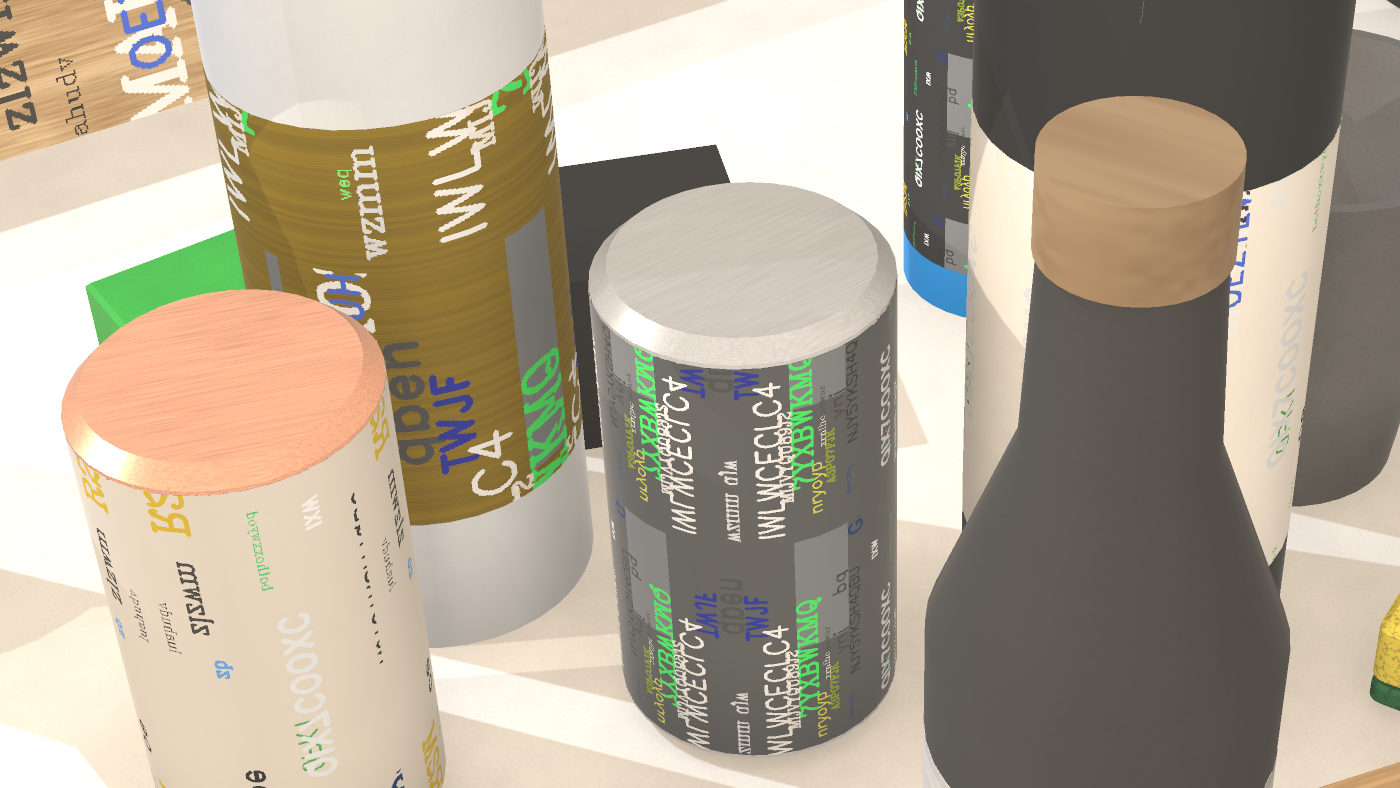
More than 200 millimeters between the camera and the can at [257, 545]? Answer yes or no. Yes
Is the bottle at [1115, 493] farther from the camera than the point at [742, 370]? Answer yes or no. No
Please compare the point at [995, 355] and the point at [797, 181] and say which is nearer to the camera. The point at [995, 355]
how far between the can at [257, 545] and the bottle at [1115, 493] 192 millimeters
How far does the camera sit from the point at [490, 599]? 617 millimeters
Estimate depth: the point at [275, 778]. 538 millimeters
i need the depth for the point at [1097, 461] 378 millimeters
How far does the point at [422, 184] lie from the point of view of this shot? 541 millimeters
